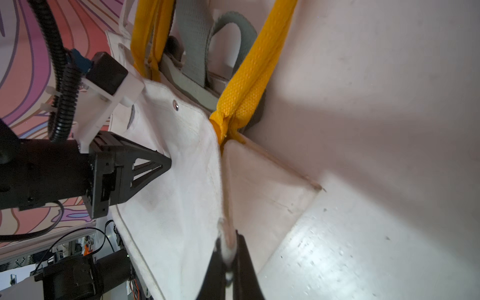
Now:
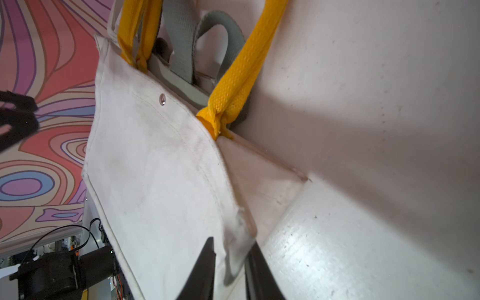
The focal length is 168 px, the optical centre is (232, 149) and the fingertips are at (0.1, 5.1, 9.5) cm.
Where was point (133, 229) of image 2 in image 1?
[149, 233]
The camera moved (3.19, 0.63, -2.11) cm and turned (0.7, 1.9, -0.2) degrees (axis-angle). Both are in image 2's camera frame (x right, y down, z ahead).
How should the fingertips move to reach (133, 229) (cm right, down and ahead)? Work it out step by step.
Same point in image 1: (149, 233)
Lens distortion: small
Corrected for the turn = (149, 233) rotated by (-0.7, -1.9, 0.2) degrees = (141, 237)
Shift in x = 141 - 133 = 8 px, too small to triangulate
Depth by eye ≈ 21.0 cm
Right of the camera ≈ -12.3 cm
Down from the camera ≈ 9.3 cm
Offset = (right, down, depth) - fingertips = (-12.3, 9.3, 21.0) - (0.1, 5.1, 9.5) = (-12.4, 4.2, 11.5) cm
Between the fingers? no
